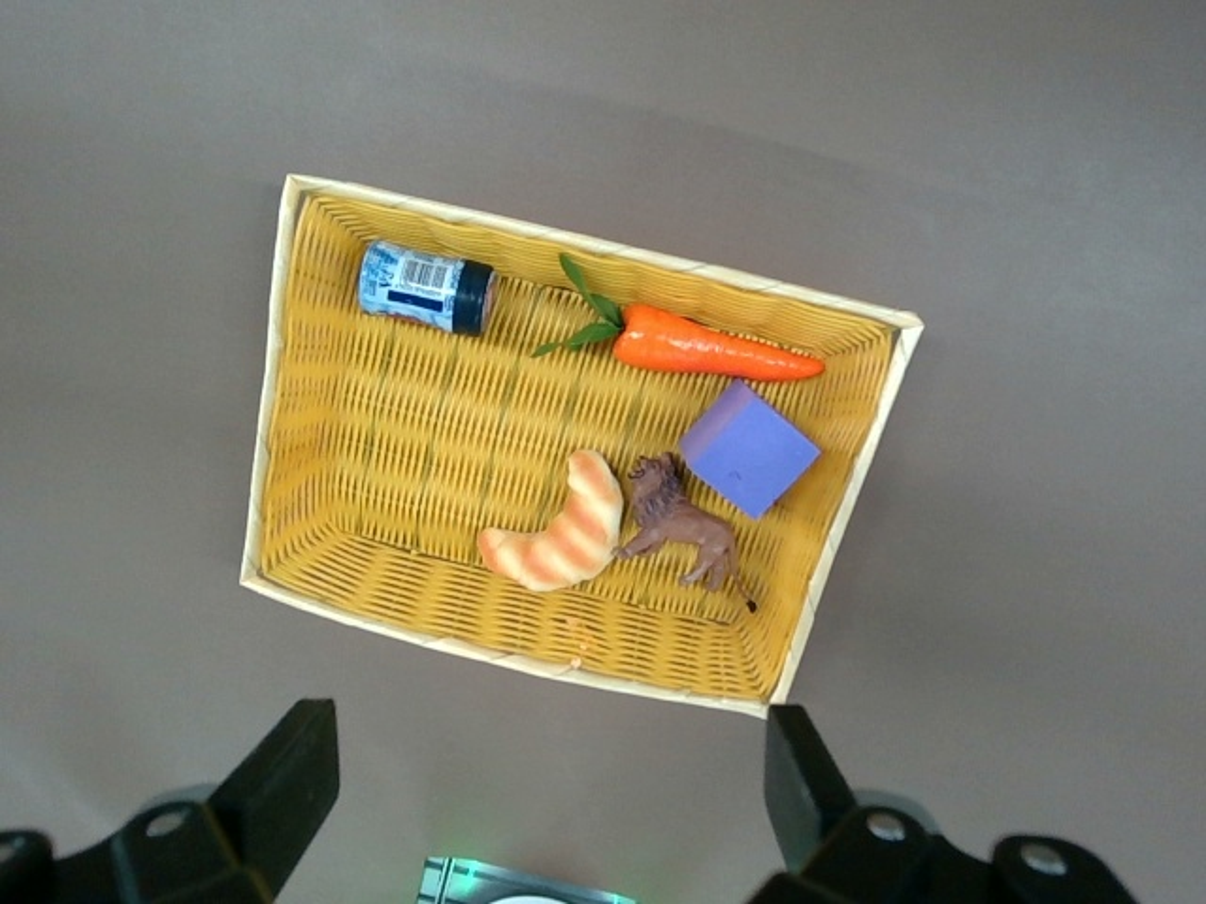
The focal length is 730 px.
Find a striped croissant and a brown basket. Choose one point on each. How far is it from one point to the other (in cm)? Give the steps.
Striped croissant: at (558, 556), depth: about 51.1 cm
Brown basket: at (411, 437), depth: about 52.8 cm
Gap across the image: about 13.6 cm
Depth gap = 52.8 - 51.1 = 1.7 cm
Straight-line distance = sqrt(gap across the image^2 + depth gap^2) = sqrt(13.6^2 + 1.7^2) = 13.7 cm
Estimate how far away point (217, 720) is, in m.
0.605
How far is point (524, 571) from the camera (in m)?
0.518
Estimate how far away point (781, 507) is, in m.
0.528
